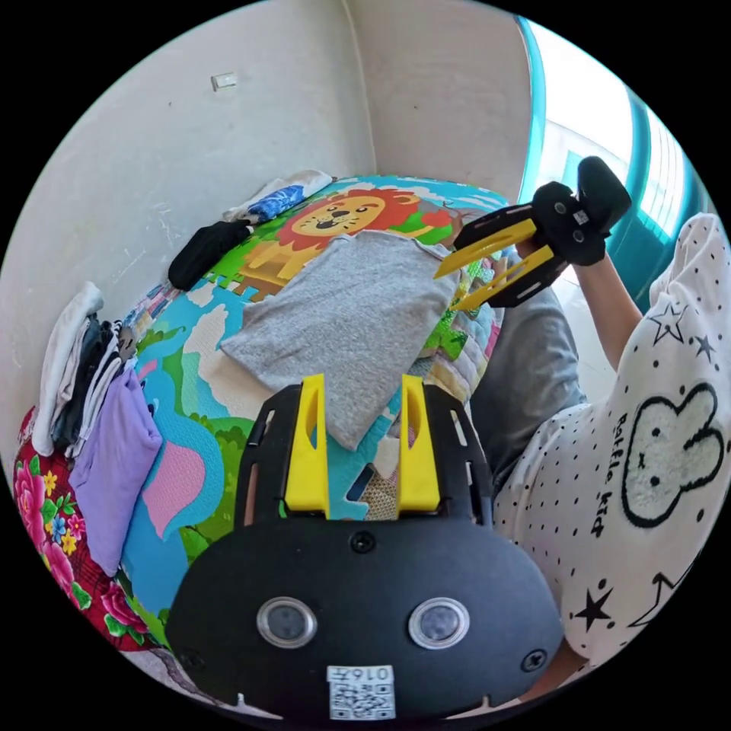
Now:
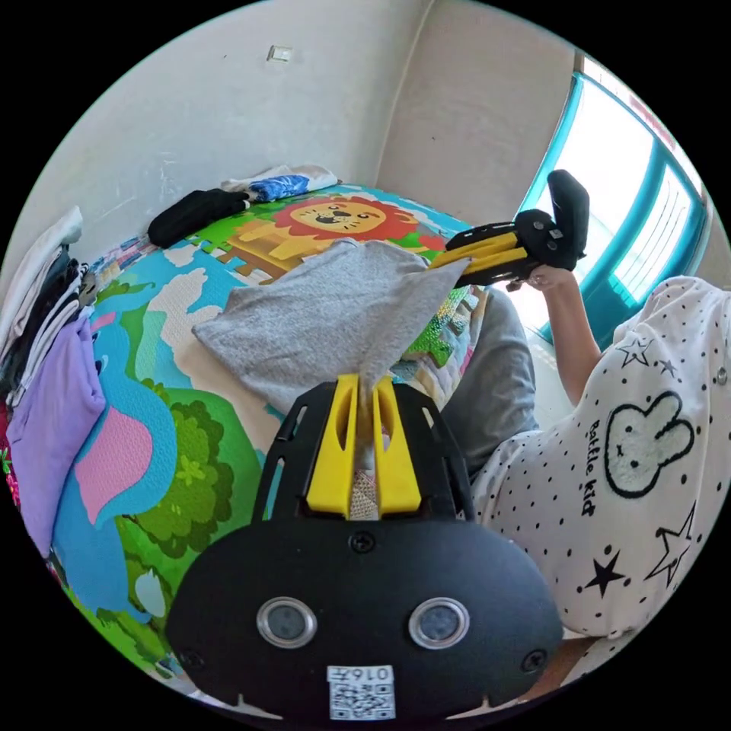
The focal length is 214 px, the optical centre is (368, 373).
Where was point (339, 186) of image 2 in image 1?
[334, 183]
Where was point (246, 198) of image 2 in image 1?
[248, 223]
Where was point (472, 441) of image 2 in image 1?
[513, 423]
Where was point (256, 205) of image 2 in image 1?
[260, 227]
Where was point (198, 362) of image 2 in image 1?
[231, 394]
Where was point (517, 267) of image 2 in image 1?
moved
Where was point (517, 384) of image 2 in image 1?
[554, 356]
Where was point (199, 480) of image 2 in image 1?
hidden
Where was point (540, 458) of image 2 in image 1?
[572, 447]
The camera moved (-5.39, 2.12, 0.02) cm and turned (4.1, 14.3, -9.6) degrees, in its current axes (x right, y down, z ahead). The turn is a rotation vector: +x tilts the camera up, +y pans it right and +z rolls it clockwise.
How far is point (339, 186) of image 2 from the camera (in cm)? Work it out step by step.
Same point in image 1: (334, 183)
Lens distortion: too large to triangulate
Depth ≈ 72.2 cm
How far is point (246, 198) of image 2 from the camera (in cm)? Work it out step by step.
Same point in image 1: (248, 223)
Lens distortion: too large to triangulate
Depth ≈ 46.1 cm
